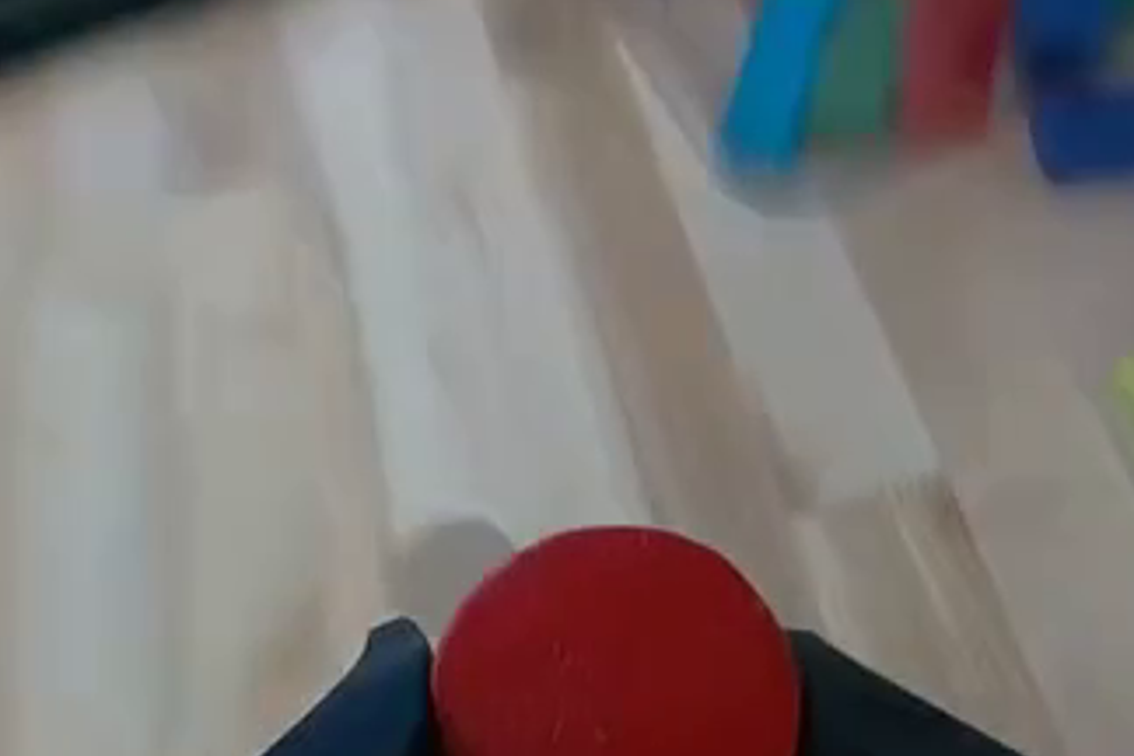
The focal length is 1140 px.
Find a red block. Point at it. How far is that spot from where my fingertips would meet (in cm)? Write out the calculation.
Where the fingertips would meet: at (598, 693), depth ~ 11.0 cm
Red block: at (939, 96), depth ~ 34.3 cm
Ahead = object depth - fingertip depth = 34.3 - 11.0 = 23.3 cm
Right of the fingertips ~ 12.6 cm
Down from the fingertips ~ -14.0 cm
Distance = sqrt(ahead**2 + right**2 + down**2) = sqrt(23.3**2 + 12.6**2 + (-14.0)**2) = 30.0 cm
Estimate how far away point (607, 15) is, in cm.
41.5
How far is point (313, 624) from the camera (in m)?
0.34
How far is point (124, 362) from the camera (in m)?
0.40
